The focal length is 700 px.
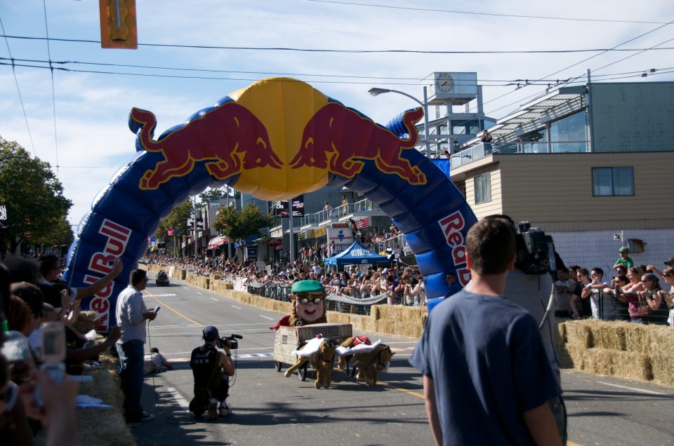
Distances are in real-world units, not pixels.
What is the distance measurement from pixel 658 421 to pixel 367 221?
32658 mm

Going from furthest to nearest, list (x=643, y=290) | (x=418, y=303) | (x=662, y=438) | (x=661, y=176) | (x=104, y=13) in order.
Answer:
(x=661, y=176) > (x=418, y=303) > (x=643, y=290) > (x=104, y=13) > (x=662, y=438)

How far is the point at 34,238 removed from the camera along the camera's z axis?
142 ft

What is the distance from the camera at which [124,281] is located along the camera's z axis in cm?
1275

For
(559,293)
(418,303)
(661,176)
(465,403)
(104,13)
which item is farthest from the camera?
(661,176)

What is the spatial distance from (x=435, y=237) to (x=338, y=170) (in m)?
2.46

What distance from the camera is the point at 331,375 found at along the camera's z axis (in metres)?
12.3

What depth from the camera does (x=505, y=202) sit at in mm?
26906

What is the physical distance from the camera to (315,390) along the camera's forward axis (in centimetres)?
1083

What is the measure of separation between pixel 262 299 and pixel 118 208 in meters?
22.3

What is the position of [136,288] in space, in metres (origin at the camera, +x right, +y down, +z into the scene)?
(-2.51, 0.82, 8.82)

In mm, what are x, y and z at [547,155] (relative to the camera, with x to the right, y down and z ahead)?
(8135, -2621, 27203)

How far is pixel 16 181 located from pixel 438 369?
1651 inches

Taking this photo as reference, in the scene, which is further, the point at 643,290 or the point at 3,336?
the point at 643,290

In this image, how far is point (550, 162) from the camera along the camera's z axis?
27188 mm

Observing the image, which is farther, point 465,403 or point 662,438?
point 662,438

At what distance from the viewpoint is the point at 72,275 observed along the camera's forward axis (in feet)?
39.9

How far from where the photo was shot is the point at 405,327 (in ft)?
62.8

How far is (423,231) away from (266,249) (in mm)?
57466

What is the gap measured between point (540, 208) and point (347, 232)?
9.91 m

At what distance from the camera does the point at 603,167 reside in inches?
1080

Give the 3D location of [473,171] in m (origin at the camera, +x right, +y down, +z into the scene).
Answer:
(5.56, -2.10, 28.62)
